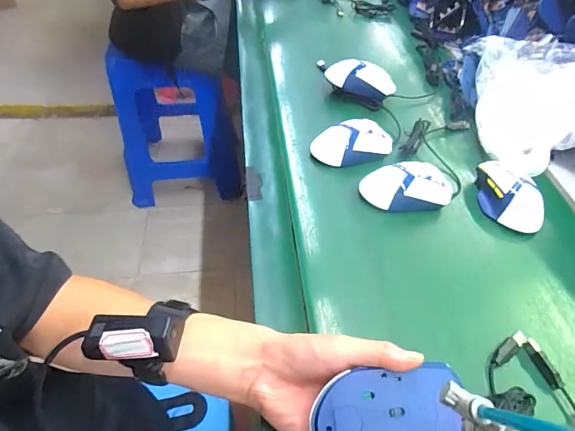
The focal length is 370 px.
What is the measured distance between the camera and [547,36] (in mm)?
684

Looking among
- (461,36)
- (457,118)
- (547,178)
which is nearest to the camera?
(547,178)

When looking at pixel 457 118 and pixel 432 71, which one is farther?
pixel 432 71

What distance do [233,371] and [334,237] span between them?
240mm

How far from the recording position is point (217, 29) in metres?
1.143

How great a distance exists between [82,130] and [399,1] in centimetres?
168.5

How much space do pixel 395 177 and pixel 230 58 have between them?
888 millimetres

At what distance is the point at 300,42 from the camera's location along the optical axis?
1.044 meters

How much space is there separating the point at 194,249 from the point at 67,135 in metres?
1.083

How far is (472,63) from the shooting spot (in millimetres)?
681

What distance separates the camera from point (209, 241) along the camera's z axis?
5.384ft

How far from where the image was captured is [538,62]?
2.184 ft

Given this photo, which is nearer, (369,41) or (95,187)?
(369,41)

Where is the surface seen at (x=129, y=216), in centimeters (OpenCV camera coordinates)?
(-64.3, 0.6, 158.3)

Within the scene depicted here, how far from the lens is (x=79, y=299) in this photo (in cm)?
35.8

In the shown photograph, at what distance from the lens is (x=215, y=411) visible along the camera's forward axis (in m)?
0.488

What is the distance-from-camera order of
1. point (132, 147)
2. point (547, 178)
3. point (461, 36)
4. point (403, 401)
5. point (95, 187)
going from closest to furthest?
point (403, 401), point (547, 178), point (461, 36), point (132, 147), point (95, 187)

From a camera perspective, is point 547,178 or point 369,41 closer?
point 547,178

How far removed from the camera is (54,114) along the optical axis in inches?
86.45

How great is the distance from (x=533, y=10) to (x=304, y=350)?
0.854m

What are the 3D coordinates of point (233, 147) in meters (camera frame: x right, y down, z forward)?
(-0.278, -0.357, 1.986)

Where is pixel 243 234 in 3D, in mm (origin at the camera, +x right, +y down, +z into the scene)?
(-191, 85, 1654)

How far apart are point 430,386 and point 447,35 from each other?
87.6 cm
